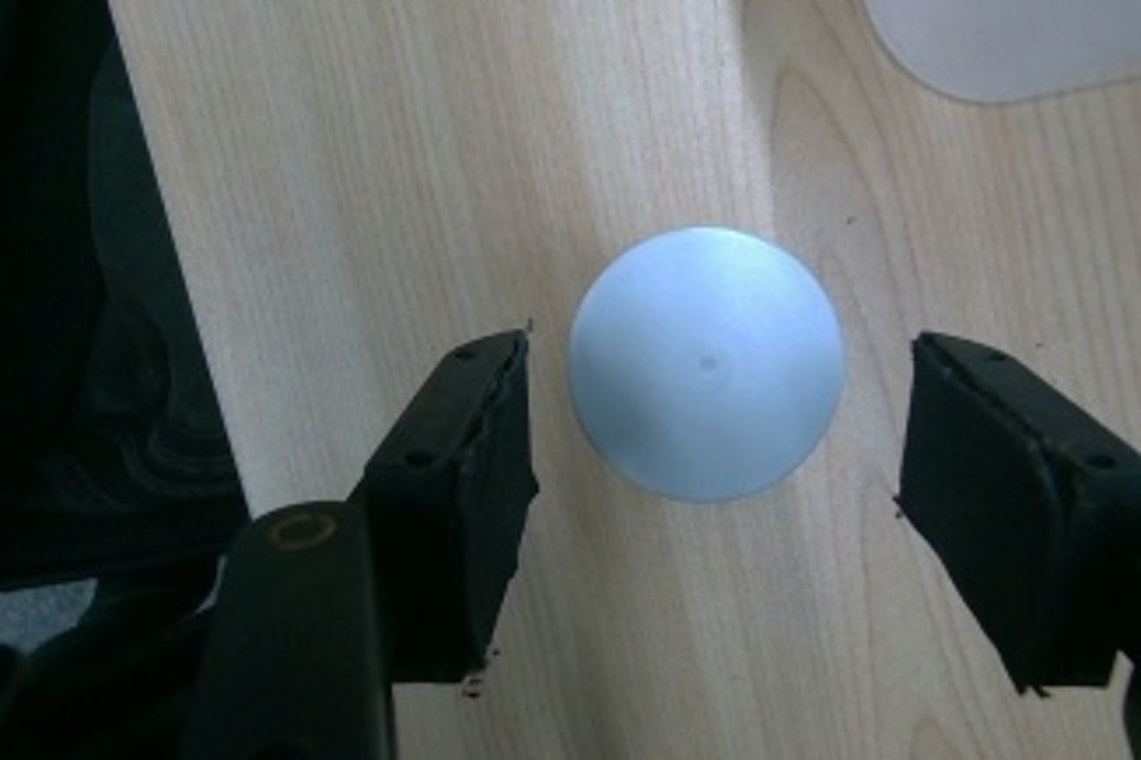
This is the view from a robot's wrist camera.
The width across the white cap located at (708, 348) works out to 3.9cm.
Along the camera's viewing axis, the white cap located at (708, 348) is 10.8cm out.
